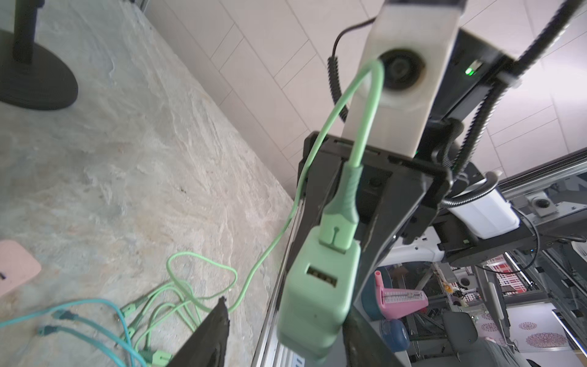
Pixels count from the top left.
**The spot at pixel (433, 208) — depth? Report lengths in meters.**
I'd say 0.139 meters.

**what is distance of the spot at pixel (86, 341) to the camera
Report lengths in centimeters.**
About 23.1 centimeters from the camera.

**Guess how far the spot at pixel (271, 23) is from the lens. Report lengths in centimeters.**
Around 53.6 centimeters.

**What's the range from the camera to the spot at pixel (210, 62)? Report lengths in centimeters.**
About 60.8 centimeters from the camera.

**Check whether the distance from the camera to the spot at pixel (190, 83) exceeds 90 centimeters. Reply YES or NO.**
NO

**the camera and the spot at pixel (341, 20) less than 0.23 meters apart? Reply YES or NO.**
NO

